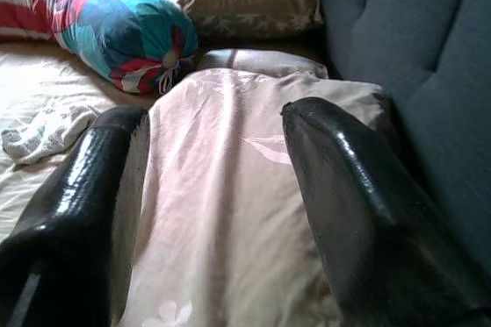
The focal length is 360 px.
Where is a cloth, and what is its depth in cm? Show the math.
Pixel: (56, 127)
Edges: (8, 154), (93, 108)
Size in pixels = √((93 − 8)² + (154 − 108)²) = 97 px
Real size ≈ 16.9 cm
Distance from the camera = focal length × real size / size in pixels = 360 × 16.9 / 97 = 62.7 cm
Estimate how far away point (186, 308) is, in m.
0.26
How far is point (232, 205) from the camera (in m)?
0.34
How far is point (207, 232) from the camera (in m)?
0.31
